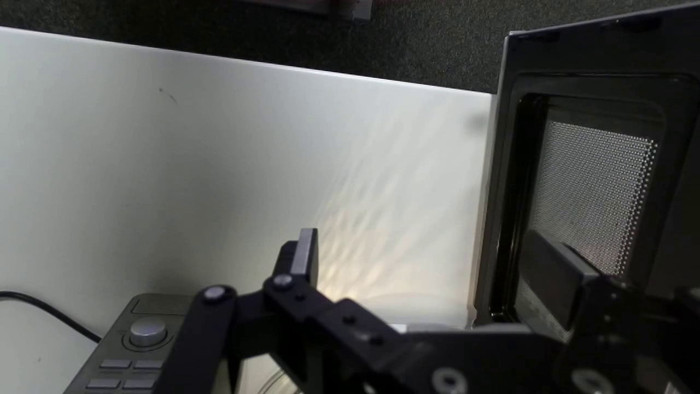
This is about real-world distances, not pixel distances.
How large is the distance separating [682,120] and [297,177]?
12.74 inches

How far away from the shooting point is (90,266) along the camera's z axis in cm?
42.3

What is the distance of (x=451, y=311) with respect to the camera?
508 mm

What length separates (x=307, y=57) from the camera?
1.236m

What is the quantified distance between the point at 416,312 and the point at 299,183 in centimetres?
23.8

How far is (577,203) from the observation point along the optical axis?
32.4 centimetres

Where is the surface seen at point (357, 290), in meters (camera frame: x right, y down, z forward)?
(0.017, 0.120, 0.479)

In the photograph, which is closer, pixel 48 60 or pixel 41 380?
pixel 48 60

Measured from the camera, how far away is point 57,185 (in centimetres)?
39.2

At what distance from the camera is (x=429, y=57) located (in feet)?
4.240

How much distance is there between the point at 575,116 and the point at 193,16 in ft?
3.838

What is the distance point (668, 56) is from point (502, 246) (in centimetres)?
24.6

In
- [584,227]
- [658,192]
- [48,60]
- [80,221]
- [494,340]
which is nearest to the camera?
[494,340]

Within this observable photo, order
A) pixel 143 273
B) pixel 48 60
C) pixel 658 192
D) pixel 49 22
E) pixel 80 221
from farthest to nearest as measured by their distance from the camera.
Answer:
pixel 49 22 > pixel 143 273 > pixel 80 221 > pixel 48 60 > pixel 658 192

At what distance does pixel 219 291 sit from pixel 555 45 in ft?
1.108

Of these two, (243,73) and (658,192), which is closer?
(658,192)

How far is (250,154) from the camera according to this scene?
40.8 centimetres

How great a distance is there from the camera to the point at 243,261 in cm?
44.6

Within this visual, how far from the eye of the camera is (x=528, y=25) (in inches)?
51.40

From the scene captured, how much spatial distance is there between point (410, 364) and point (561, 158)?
1.087 ft

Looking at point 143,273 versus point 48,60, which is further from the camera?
point 143,273

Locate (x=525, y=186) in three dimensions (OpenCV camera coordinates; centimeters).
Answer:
(19.0, -1.1, 39.2)

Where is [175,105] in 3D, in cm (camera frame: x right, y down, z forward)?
(-17.2, -9.3, 38.3)
